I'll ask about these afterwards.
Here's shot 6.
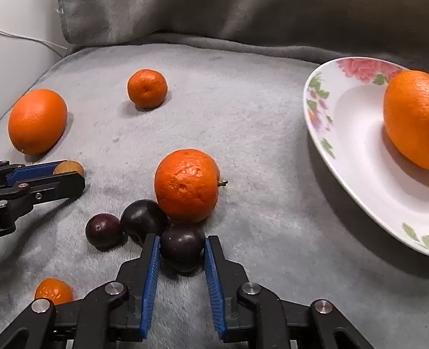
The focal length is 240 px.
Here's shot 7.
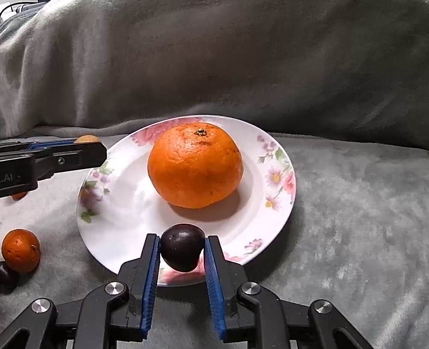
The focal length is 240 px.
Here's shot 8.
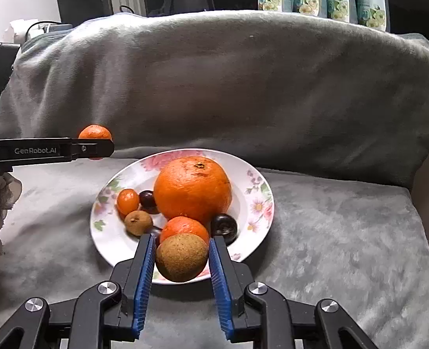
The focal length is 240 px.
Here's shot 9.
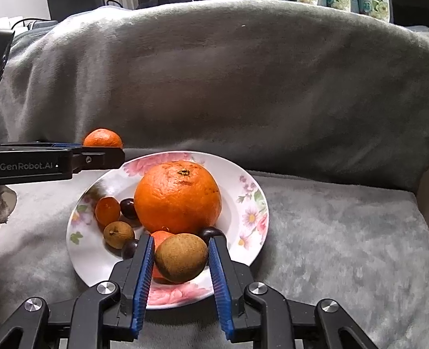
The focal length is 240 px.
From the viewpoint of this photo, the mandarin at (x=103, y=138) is 19.3 centimeters away.
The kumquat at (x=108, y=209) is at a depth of 20.3 centimeters.
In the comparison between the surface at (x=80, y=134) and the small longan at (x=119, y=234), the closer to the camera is the small longan at (x=119, y=234).
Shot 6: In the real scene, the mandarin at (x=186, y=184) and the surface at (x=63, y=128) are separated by 18.3 centimeters, point to point.
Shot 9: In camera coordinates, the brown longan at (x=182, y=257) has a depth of 11.2 centimeters.
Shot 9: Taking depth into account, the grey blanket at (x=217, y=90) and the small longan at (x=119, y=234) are 17.1 centimeters apart.
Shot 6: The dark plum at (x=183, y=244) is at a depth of 11.2 centimeters.
